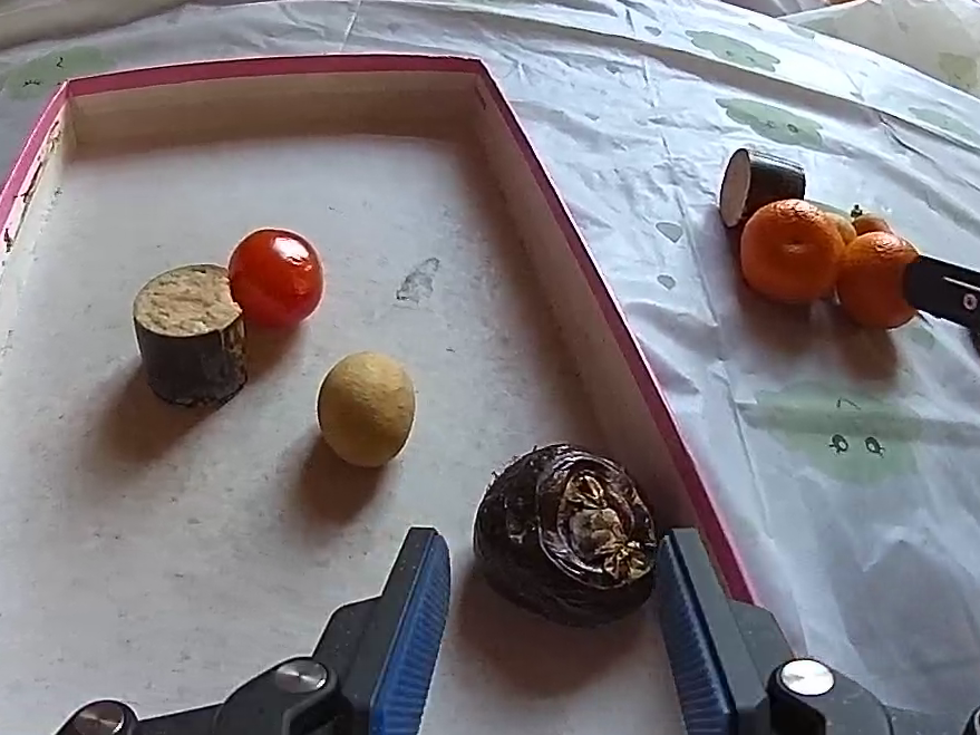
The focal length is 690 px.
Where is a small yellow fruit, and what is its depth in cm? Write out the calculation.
Pixel: (365, 393)
Edges: (365, 351), (365, 467)
Span in the image = 467 − 351 = 116 px
Physical span ≈ 2.9 cm
Distance = focal length × physical span ÷ span in the image = 690 × 2.9 ÷ 116 = 17.2 cm
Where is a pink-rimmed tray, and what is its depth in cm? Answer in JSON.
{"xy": [93, 539], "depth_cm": 13.9}
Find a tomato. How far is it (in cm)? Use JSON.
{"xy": [278, 277], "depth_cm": 18.2}
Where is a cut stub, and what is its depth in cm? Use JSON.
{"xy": [185, 312], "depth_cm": 16.2}
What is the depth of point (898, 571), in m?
0.183
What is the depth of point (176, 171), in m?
0.234
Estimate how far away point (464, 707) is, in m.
0.138
